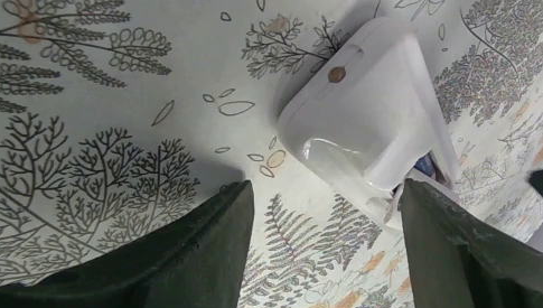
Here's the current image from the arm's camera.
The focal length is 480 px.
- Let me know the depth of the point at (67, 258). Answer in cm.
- roughly 12.6 centimetres
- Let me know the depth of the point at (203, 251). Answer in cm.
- roughly 10.8 centimetres
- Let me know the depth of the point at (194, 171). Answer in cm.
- roughly 13.4 centimetres
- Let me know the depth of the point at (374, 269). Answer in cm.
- roughly 30.0 centimetres
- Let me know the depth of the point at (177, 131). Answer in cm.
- roughly 12.1 centimetres
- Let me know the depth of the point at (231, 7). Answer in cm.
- roughly 10.6 centimetres
